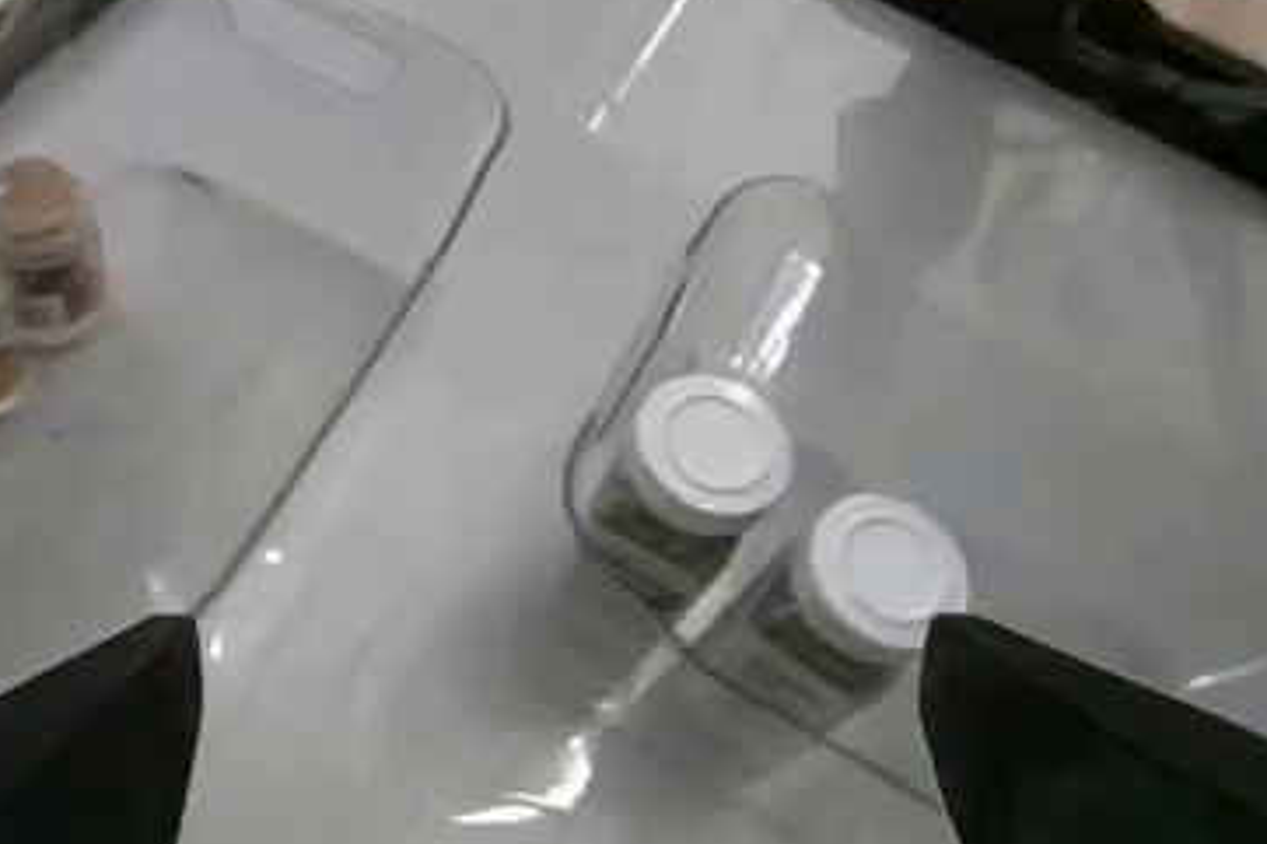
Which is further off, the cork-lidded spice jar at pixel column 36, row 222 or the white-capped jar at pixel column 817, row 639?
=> It's the cork-lidded spice jar.
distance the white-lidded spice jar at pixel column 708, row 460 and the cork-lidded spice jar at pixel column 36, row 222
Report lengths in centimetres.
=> Best guess: 23.0 cm.
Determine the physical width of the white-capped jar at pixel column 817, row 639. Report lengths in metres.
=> 0.043 m or so.
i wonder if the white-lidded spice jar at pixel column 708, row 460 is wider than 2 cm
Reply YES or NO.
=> YES
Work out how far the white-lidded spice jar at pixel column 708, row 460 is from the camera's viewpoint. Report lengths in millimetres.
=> Somewhere near 307 mm.
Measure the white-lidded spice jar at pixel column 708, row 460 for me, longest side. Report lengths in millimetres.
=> Around 66 mm, longest side.
